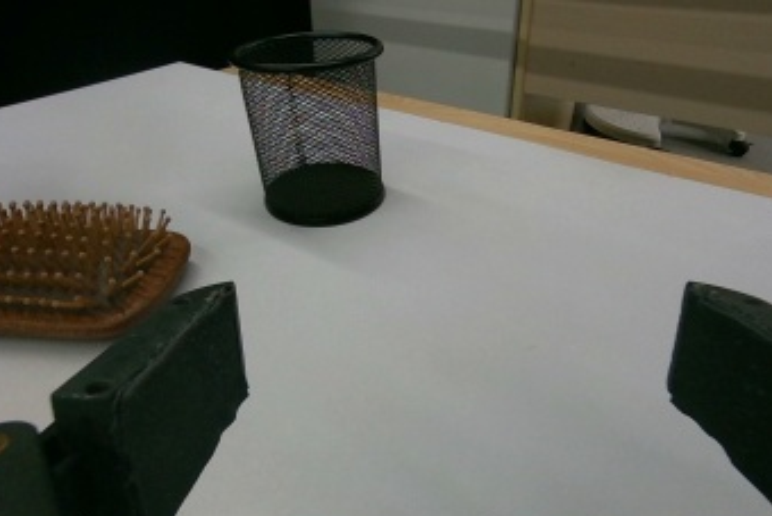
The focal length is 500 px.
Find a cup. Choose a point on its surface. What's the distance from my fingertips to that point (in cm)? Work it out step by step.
Where the fingertips would meet: pixel (451, 301), depth ~ 11.2 cm
Cup: pixel (312, 126), depth ~ 27.8 cm
Ahead = object depth - fingertip depth = 27.8 - 11.2 = 16.6 cm
Right of the fingertips ~ -6.5 cm
Down from the fingertips ~ -8.9 cm
Straight-line distance = sqrt(ahead**2 + right**2 + down**2) = sqrt(16.6**2 + (-6.5)**2 + (-8.9)**2) = 19.9 cm
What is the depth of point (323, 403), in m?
0.201
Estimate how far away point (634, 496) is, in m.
0.168
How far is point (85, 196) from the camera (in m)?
0.351
